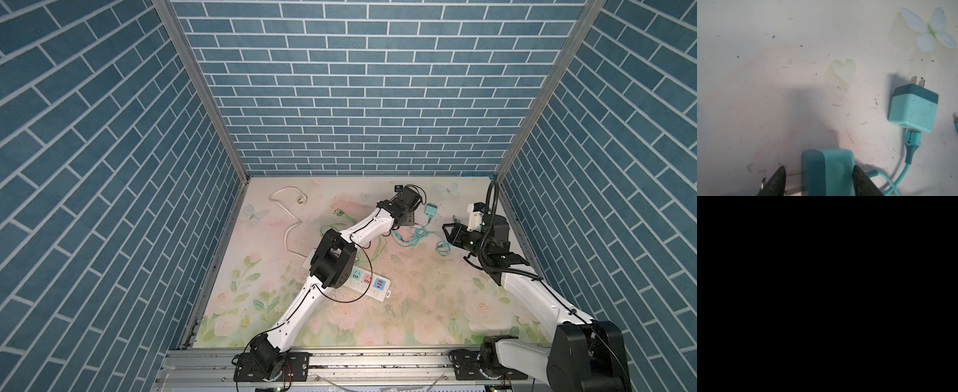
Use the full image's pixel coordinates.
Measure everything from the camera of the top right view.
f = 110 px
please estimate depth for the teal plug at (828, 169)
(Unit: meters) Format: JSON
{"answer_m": 0.087}
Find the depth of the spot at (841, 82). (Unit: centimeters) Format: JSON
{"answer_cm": 14.6}
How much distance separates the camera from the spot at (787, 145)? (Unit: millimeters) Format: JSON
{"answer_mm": 110}
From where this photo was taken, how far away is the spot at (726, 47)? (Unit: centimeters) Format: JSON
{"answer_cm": 11.8}
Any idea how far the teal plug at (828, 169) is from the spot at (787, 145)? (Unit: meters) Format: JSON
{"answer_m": 0.049}
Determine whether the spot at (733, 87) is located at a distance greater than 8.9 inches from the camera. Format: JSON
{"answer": false}
